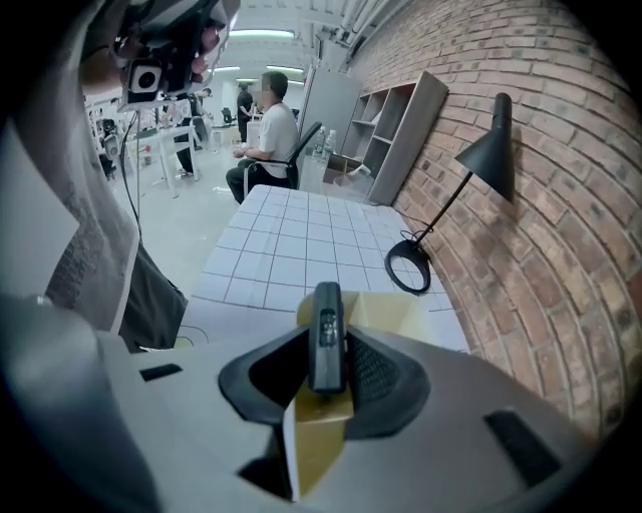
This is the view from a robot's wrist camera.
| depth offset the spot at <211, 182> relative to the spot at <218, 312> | 1659 mm. |
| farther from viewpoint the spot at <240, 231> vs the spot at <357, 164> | The spot at <357, 164>. |
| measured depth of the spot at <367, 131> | 1042 mm. |
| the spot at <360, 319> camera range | 149 mm. |
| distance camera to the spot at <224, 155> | 2742 mm. |
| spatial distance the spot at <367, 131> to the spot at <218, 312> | 1486 mm. |
